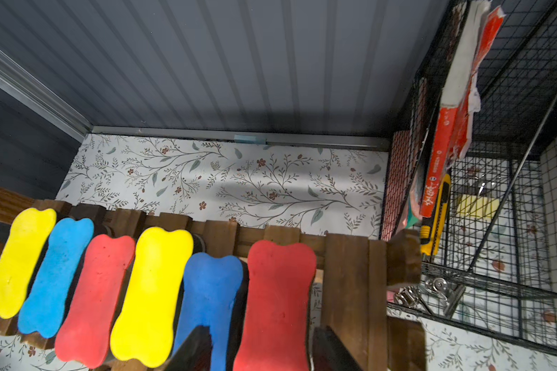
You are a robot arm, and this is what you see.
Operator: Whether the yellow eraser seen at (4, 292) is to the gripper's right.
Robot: No.
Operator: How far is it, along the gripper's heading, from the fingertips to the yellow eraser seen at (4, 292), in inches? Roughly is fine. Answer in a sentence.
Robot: The remaining forward travel before the fingers are even with the yellow eraser seen at (4, 292) is 2 in.
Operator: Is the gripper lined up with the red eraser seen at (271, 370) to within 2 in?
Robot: Yes.
